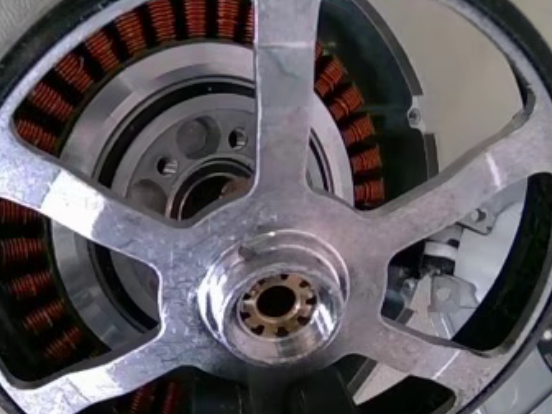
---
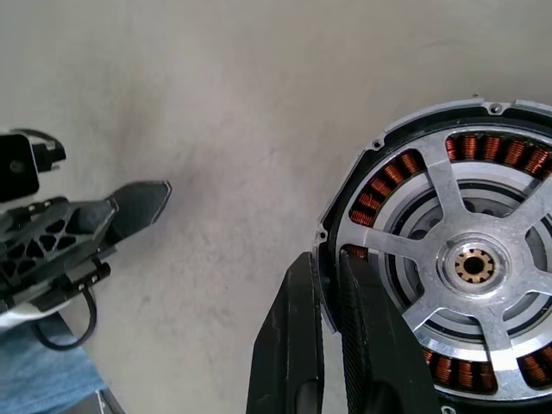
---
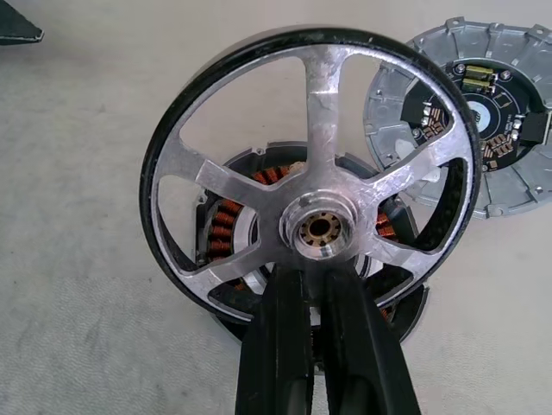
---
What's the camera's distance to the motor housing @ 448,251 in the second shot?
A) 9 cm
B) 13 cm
A
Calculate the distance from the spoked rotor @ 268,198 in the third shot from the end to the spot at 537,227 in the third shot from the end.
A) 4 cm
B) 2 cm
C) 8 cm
A
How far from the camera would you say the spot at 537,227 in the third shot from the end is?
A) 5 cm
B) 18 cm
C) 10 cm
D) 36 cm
C
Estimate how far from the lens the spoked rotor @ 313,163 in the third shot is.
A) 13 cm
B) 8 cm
B
